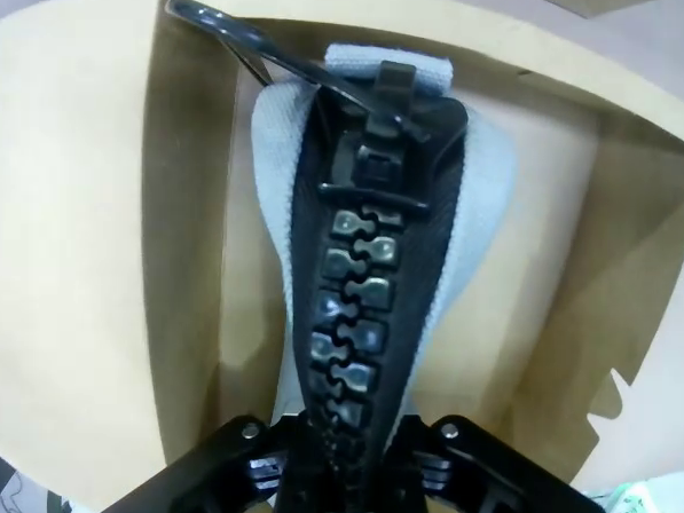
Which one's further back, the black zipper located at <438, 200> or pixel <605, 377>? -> pixel <605, 377>
